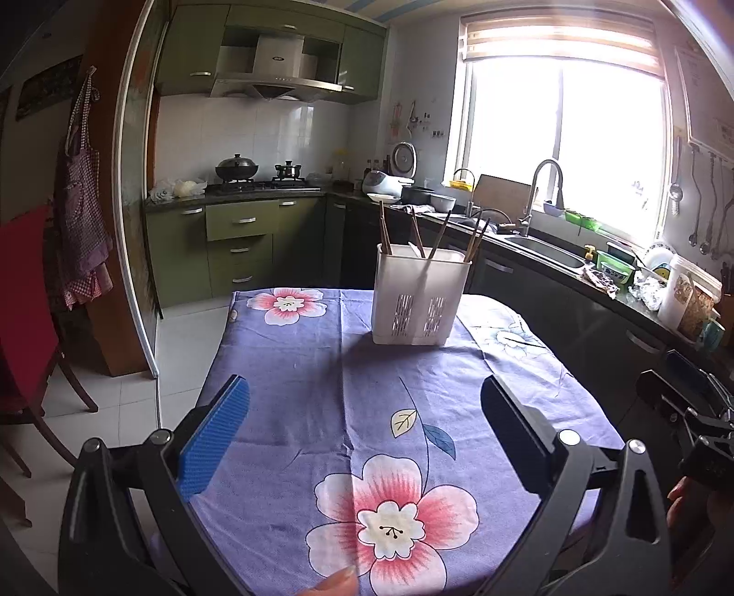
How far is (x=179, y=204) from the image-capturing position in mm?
1393

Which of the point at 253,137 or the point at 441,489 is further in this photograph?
the point at 253,137

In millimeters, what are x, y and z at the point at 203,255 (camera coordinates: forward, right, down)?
(1629, -1057, -295)

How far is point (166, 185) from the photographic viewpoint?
147.0 centimetres

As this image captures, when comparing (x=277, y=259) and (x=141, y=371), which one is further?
(x=277, y=259)

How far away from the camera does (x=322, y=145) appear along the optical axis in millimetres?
2302

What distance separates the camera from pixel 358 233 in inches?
68.12

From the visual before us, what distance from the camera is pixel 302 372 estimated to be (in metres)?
0.396

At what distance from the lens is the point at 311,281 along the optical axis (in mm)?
2229

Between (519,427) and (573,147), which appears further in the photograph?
(573,147)

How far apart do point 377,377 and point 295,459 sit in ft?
0.581

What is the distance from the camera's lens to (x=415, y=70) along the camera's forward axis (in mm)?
1662

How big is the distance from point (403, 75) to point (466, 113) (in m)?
0.689

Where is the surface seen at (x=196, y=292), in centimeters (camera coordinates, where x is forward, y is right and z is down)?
(172.0, -117.0, -5.4)

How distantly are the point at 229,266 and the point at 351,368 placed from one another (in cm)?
166.8

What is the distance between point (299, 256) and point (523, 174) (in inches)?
65.10

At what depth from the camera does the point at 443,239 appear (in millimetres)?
1183
